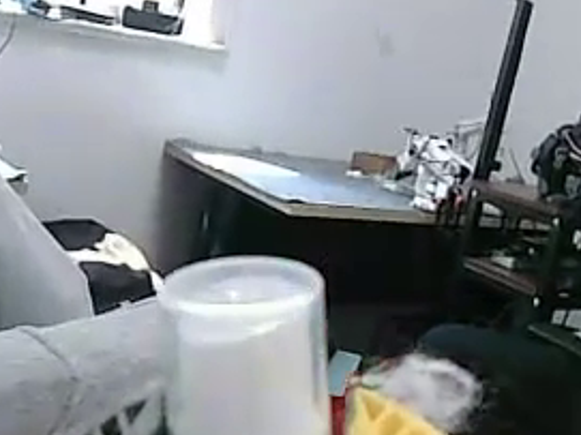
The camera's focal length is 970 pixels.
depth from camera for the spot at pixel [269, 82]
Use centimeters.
approx. 281.9 cm
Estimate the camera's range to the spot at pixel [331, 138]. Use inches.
approx. 116.3 in
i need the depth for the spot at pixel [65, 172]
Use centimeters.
approx. 259.4 cm
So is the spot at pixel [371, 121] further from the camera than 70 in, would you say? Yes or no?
yes
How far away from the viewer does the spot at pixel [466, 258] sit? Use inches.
approx. 79.8 in
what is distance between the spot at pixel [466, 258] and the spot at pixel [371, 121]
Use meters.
approx. 1.060 m
